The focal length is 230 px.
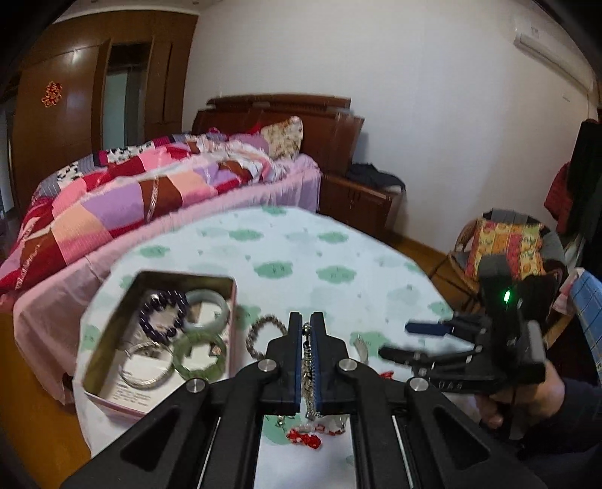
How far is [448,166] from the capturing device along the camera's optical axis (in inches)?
53.11

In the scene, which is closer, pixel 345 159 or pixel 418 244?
pixel 345 159

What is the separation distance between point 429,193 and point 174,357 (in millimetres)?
1816

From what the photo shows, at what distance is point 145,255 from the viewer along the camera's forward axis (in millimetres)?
350

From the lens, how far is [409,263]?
0.45 m

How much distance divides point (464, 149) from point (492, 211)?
0.64m

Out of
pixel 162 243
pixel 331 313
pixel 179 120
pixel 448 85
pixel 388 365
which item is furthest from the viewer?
pixel 179 120

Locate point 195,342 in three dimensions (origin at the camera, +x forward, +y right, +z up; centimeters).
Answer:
(24.0, -12.8, -9.9)

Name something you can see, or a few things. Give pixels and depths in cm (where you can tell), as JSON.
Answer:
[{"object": "silver chain necklace", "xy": [309, 372]}, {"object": "open pink tin box", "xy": [113, 324], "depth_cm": 19.0}, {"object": "pale jade bangle", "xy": [209, 310]}, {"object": "cushion", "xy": [505, 249]}, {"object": "purple bead bracelet", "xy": [163, 314]}, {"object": "green bangle", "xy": [199, 356]}]

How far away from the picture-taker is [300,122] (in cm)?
154.5

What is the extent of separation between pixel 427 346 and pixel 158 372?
0.34 meters

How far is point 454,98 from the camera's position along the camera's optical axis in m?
1.09

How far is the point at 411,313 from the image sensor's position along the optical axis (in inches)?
12.89

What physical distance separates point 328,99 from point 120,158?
5.637ft

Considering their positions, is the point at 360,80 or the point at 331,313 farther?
the point at 360,80

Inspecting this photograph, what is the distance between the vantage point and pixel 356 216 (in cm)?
153.6

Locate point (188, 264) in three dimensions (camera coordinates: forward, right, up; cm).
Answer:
(36.1, -19.6, -0.9)

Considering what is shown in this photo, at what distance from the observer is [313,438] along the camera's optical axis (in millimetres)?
164
